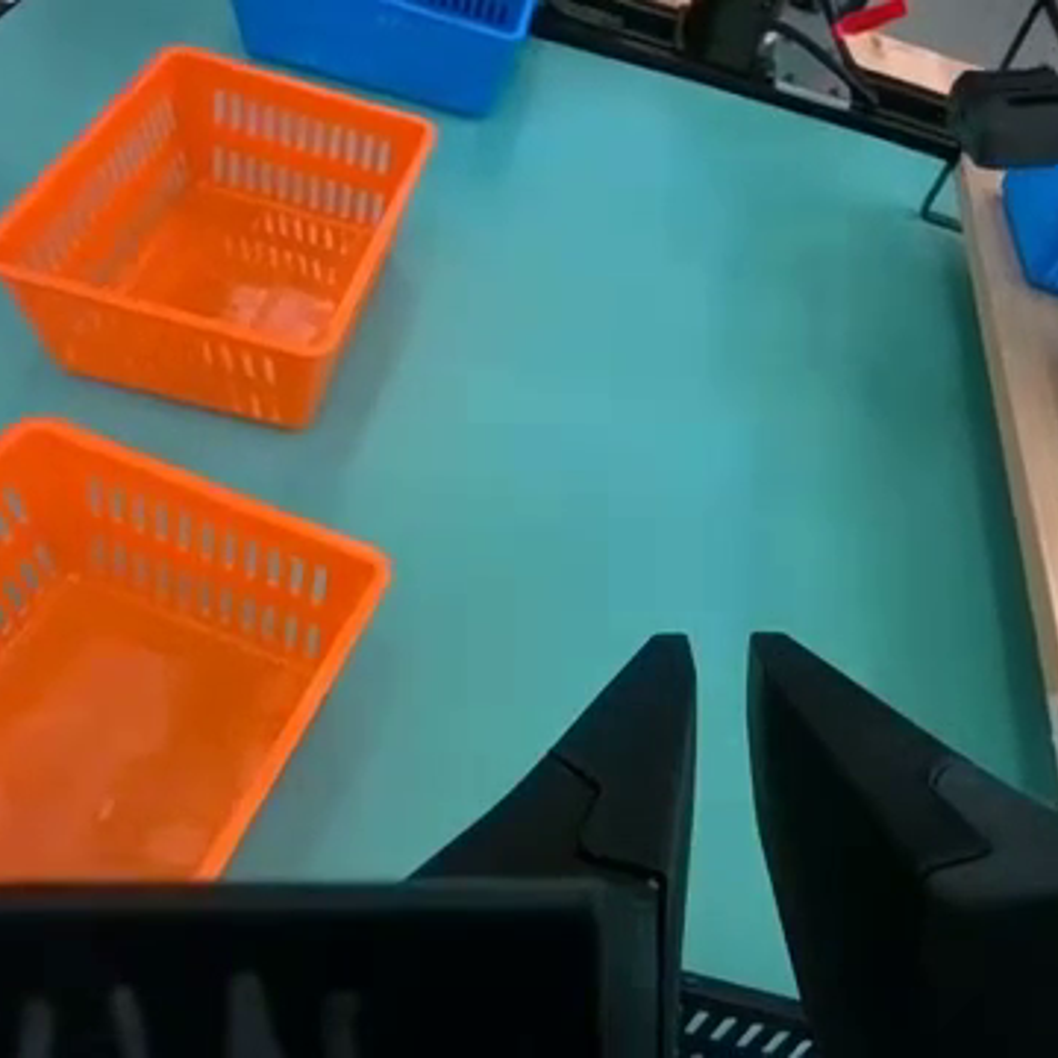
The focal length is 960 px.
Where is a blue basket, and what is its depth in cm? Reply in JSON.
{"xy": [424, 48], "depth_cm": 47.5}
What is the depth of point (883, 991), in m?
0.067
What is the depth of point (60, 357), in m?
0.333
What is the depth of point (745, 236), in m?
0.511
